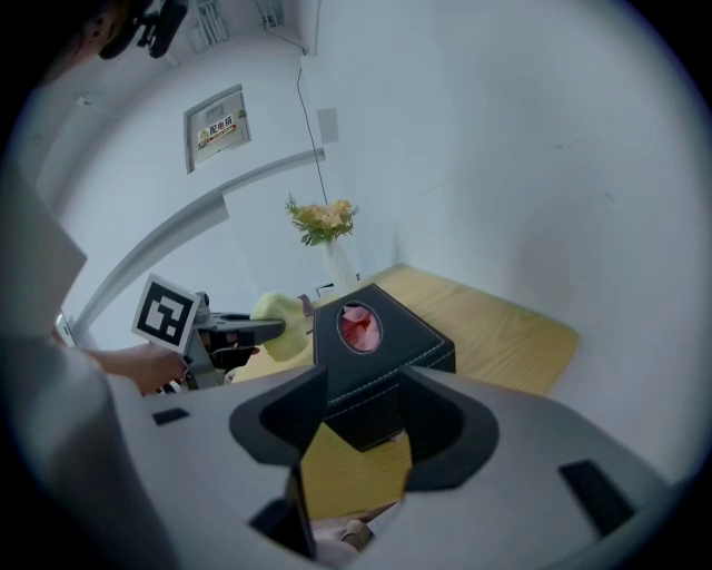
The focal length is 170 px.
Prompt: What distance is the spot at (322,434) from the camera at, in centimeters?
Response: 16.4 cm

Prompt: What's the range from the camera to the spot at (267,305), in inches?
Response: 9.1 in

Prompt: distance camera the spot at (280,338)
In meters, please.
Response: 0.243 m

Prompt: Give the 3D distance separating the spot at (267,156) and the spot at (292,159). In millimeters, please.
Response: 145 mm

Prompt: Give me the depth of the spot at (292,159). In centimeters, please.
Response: 82.6 cm

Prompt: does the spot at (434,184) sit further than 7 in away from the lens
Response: yes

